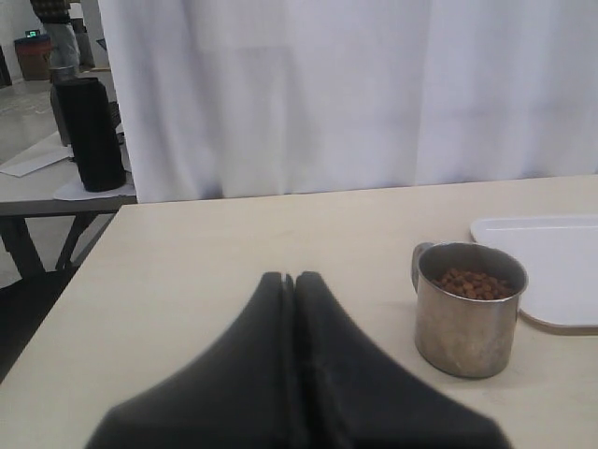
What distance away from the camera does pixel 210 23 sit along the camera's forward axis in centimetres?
58.4

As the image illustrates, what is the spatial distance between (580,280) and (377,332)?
22.6 centimetres

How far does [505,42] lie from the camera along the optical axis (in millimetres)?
610

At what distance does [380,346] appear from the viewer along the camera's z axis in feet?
1.32

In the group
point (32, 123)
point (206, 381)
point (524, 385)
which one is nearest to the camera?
point (206, 381)

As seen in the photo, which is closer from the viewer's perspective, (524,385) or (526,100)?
(524,385)

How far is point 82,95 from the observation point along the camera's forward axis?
71.6 centimetres

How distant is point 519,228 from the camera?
56.9 centimetres

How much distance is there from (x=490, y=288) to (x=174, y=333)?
283mm

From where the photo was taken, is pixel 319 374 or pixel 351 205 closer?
pixel 319 374

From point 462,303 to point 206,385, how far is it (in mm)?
304

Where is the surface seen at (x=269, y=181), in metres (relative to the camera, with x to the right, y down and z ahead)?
(-0.041, -0.035, 0.694)

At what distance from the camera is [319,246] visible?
56.1 cm

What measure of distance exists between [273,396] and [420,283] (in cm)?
32.3

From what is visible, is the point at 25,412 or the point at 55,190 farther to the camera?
the point at 55,190

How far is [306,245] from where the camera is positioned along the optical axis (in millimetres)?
565

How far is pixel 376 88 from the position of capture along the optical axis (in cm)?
63.1

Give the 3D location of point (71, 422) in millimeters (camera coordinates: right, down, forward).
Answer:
(-171, 166, 353)

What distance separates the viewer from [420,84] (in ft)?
2.07

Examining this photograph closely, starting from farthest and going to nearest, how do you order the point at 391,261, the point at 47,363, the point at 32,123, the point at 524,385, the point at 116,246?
1. the point at 32,123
2. the point at 116,246
3. the point at 391,261
4. the point at 47,363
5. the point at 524,385

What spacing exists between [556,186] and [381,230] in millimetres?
292

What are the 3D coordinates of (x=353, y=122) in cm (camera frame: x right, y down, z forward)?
(8.0, -11.6, 65.2)

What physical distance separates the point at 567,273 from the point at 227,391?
1.688 feet
